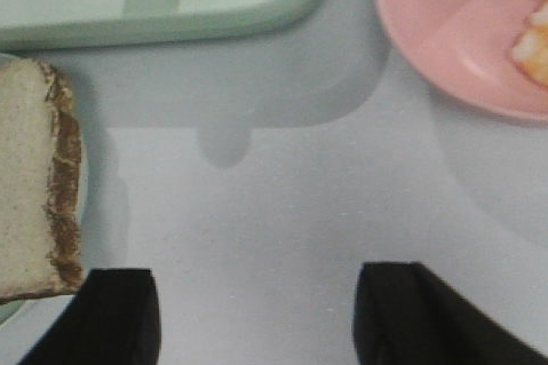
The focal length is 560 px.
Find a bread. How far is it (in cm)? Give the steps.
Position in the image: (13, 235)
Endpoints: (9, 63), (9, 300)
Size in the image = 300 − 63 = 237 px
True size ≈ 13.6 cm
Distance from the camera = focal length × true size / size in the image = 560 × 13.6 / 237 = 32.1 cm
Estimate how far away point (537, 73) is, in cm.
26.4
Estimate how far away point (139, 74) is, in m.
0.353
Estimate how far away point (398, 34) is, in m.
0.254
